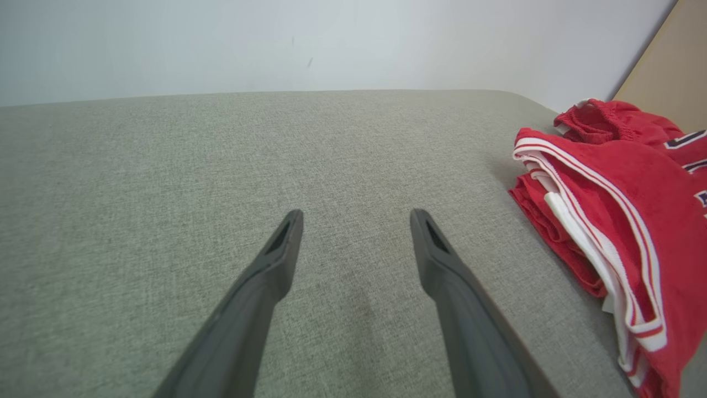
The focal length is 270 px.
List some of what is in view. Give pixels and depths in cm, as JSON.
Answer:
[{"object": "garment", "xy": [618, 220], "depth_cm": 16.4}]

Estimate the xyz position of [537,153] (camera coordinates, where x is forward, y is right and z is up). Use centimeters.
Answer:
(21.2, 14.7, 3.1)

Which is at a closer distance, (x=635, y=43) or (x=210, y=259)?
(x=210, y=259)

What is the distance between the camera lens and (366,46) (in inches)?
21.70

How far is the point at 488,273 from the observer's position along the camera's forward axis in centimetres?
17.2

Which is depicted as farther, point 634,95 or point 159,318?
point 634,95

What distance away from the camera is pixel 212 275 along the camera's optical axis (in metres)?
0.136

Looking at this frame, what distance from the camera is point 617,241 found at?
16.0cm

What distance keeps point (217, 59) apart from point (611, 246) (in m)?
0.549

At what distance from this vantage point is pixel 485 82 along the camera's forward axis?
723 mm

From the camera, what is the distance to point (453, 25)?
0.598 m

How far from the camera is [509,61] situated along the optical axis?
70.4cm

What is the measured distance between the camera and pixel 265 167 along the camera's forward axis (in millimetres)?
207

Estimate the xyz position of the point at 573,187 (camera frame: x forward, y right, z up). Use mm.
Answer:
(187, 156, 4)

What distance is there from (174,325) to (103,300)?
0.036 metres

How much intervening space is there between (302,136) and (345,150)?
0.142ft

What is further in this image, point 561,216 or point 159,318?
point 561,216

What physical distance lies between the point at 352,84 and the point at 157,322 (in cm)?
56.5
